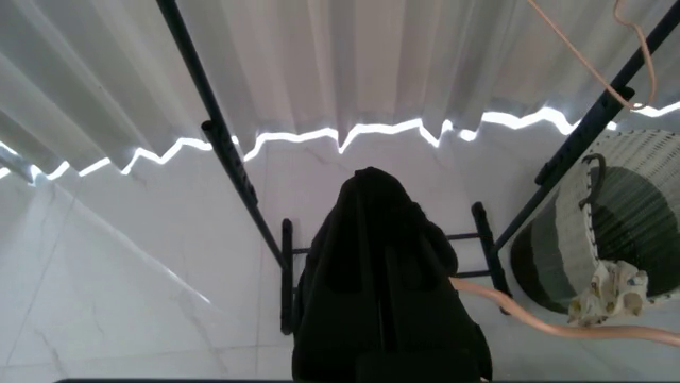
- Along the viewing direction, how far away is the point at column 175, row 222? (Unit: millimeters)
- Its depth is about 1320 millimeters.
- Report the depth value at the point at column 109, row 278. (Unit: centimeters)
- Depth: 121.0 centimeters.
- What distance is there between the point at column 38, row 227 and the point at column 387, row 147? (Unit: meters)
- Roughly 1.418 meters.
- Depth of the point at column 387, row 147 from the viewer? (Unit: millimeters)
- 1476 millimeters, roughly.
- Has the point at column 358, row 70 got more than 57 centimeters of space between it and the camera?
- Yes.
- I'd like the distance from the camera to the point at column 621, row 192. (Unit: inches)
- 42.1 inches, roughly.
